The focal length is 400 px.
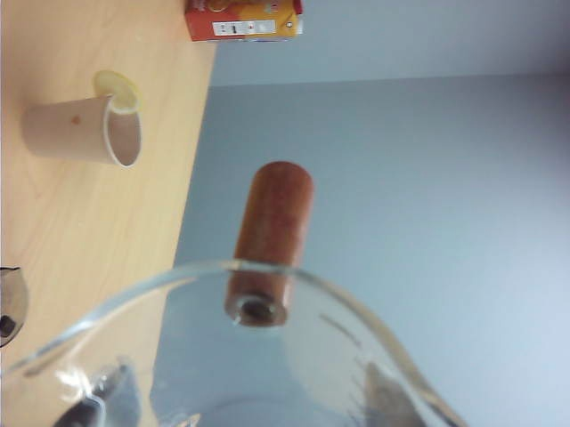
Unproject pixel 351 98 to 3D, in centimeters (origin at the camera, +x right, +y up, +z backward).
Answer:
(35.9, 66.9, -237.8)

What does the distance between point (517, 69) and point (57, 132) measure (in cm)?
242.7

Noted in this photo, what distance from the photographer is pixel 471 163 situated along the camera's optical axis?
6.589ft

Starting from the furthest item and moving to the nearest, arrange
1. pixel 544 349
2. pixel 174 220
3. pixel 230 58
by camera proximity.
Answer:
1. pixel 230 58
2. pixel 544 349
3. pixel 174 220

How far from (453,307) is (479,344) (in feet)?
0.54

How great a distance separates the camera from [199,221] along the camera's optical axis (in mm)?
2018

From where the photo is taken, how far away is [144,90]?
2.176 feet

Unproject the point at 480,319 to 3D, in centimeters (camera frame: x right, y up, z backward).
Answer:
(75.7, -42.9, -162.0)

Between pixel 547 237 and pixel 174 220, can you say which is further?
pixel 547 237

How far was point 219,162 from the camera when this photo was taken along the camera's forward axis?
2223 mm

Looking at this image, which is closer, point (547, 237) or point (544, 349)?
point (544, 349)

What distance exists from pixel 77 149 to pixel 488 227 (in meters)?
1.80

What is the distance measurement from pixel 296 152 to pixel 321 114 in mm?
316

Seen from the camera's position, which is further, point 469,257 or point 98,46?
point 469,257

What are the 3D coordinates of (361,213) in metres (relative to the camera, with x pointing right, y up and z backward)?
(0.342, -0.004, -1.948)

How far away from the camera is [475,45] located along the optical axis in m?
2.12

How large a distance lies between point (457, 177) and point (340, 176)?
1.844 ft

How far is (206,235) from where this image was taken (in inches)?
77.34

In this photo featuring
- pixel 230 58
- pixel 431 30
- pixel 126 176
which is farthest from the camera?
pixel 230 58

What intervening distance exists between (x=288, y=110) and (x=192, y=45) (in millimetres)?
1518

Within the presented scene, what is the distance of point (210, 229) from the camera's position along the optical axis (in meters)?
1.98

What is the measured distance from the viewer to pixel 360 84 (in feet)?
7.98

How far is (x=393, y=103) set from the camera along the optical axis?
2.31m
